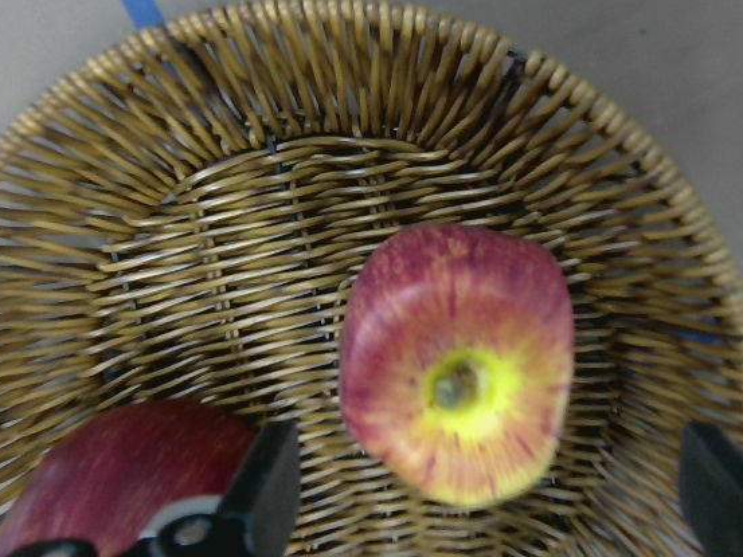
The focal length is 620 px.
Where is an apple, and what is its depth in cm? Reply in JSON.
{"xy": [457, 336], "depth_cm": 14.5}
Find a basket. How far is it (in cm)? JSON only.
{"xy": [195, 195], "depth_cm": 19.7}
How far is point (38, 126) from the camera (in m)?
0.174
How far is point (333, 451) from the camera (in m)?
0.217
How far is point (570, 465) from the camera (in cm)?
21.5
